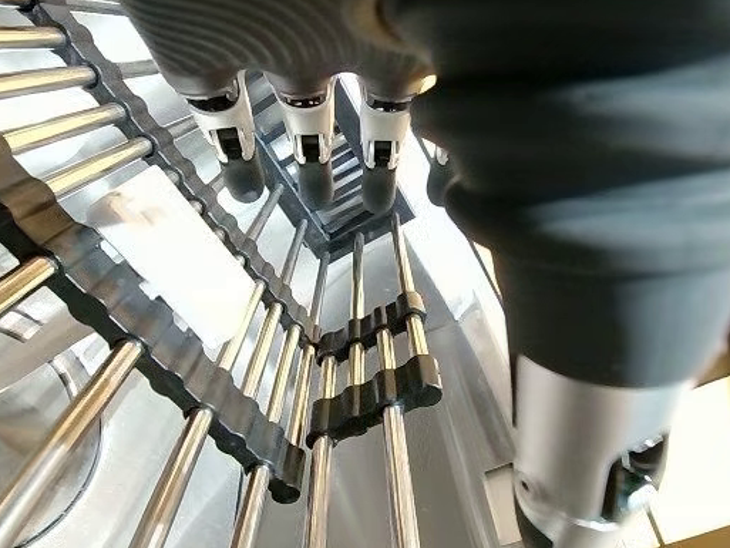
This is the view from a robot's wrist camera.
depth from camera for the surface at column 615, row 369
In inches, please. around 2.5 in
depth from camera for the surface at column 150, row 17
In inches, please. around 3.2 in
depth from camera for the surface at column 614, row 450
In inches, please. around 2.8 in
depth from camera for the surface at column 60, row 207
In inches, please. around 7.0 in
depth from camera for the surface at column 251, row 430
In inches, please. around 8.3 in
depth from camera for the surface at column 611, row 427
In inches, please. around 2.7 in
